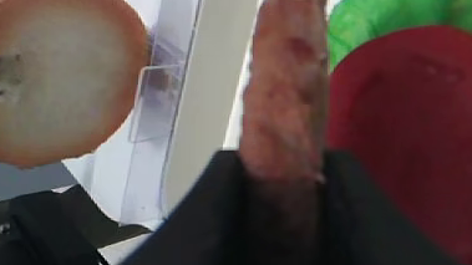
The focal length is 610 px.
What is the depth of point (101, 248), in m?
0.463
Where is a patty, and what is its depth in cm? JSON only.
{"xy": [283, 85], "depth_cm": 10.3}
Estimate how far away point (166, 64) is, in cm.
31.5
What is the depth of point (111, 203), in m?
0.390
